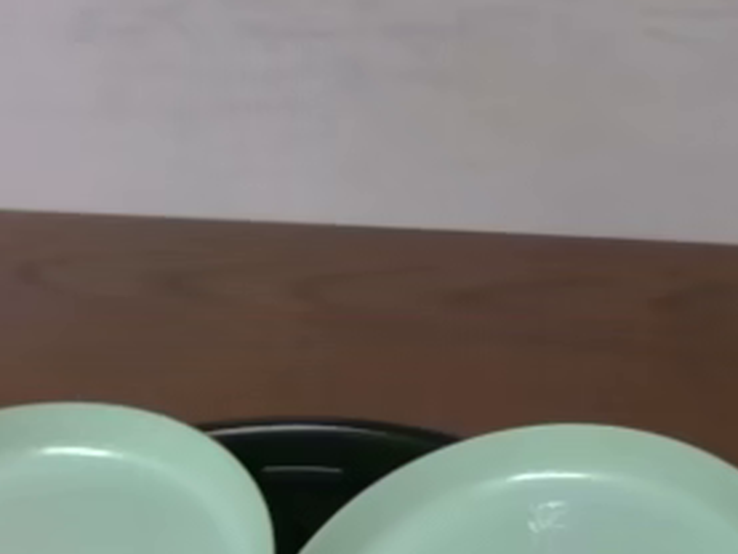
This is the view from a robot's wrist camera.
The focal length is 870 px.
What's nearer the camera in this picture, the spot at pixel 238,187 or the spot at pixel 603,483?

spot at pixel 603,483

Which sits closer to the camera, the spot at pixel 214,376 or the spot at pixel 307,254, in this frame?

spot at pixel 214,376

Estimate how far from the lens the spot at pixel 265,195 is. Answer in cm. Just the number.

67.4

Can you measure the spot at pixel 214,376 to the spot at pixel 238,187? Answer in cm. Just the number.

23.0

